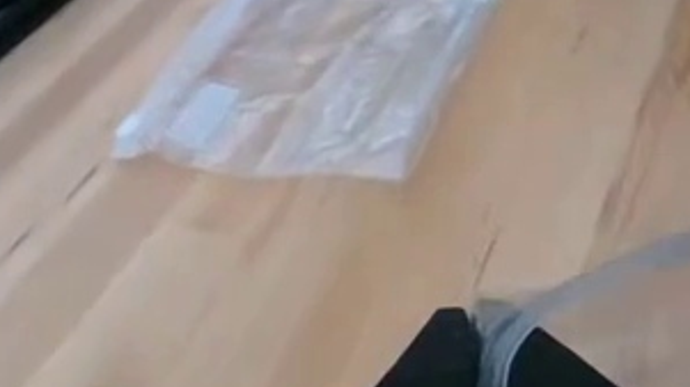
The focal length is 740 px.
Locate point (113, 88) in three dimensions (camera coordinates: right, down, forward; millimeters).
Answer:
(-124, -57, 414)

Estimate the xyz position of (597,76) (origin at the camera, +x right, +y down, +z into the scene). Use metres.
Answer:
(0.118, -0.055, 0.341)

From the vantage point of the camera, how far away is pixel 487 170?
31.4 centimetres

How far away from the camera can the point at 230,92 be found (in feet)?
1.268

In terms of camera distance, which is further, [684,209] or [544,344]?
[684,209]

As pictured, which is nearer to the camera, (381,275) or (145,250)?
(381,275)

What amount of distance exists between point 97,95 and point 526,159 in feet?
0.774

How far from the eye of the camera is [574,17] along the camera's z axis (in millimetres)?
375

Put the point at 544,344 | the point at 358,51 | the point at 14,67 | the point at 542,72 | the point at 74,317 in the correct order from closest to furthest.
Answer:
1. the point at 544,344
2. the point at 74,317
3. the point at 542,72
4. the point at 358,51
5. the point at 14,67

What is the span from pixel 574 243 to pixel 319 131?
13.3 centimetres

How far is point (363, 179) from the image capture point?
32.6cm

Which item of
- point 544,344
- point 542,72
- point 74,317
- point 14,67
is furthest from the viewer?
point 14,67

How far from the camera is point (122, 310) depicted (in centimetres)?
30.4

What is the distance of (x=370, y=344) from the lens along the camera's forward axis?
0.875 feet

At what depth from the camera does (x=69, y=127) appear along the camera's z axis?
39.8cm

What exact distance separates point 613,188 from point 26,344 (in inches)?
9.52

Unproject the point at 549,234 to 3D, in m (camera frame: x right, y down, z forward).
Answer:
(0.079, 0.016, 0.283)

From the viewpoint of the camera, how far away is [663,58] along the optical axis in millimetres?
340

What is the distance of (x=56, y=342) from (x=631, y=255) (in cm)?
22.5

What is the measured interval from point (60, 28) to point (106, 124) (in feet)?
0.376

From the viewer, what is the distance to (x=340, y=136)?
0.347 m

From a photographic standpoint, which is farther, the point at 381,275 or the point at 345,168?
the point at 345,168

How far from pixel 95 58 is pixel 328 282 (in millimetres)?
232
